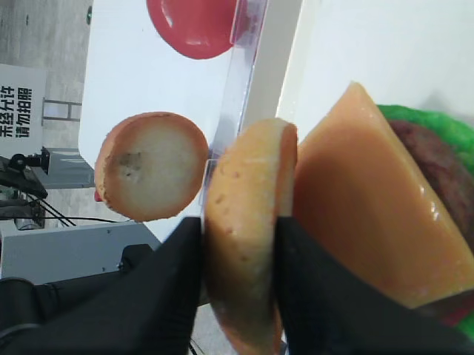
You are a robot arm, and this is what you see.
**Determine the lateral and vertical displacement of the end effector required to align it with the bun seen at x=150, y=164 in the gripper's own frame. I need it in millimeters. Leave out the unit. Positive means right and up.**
(-70, -38)

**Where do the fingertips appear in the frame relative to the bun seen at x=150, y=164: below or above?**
below

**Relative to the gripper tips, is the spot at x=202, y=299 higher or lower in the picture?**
lower

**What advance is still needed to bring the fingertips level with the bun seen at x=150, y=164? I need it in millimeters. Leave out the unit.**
168

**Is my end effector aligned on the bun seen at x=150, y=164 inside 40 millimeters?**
nope

